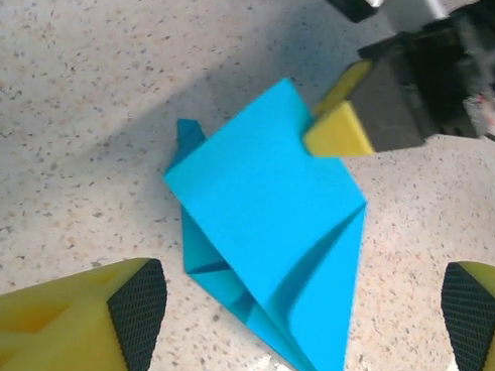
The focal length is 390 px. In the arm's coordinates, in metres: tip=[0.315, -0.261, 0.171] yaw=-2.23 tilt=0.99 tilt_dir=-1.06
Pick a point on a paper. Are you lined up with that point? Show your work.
Paper: at (272, 218)
Going straight down, the gripper lands at: (159, 290)
Error right in the picture ~ 0.047 m
Error up in the picture ~ 0.038 m
Picture right, in the arm's axes = (cos(yaw), sin(yaw)) = (cos(-2.23), sin(-2.23)) = (-0.612, -0.790)
Picture up, in the arm's axes = (-sin(yaw), cos(yaw)) = (0.790, -0.612)
Move = error right * picture right + error up * picture up = 0.047 * (-0.612, -0.790) + 0.038 * (0.790, -0.612) = (0.001, -0.060) m
New position = tip + move = (0.315, -0.261) + (0.001, -0.060) = (0.316, -0.321) m
Distance to move = sqrt(0.001**2 + (-0.060)**2) = 0.060 m
Lined up (within 0.02 m)? 0.060 >= 0.02, so no
